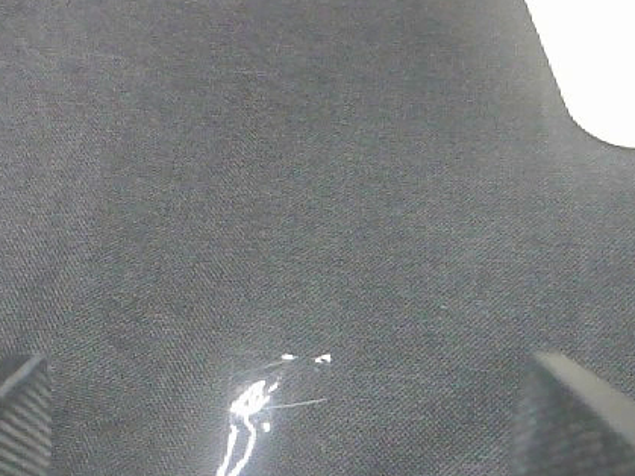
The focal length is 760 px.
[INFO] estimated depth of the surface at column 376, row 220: 39 cm
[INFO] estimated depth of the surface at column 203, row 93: 43 cm
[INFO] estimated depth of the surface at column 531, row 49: 46 cm
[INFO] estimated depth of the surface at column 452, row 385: 35 cm
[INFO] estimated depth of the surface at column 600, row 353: 36 cm
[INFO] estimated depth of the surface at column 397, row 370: 35 cm
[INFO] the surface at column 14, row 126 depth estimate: 41 cm
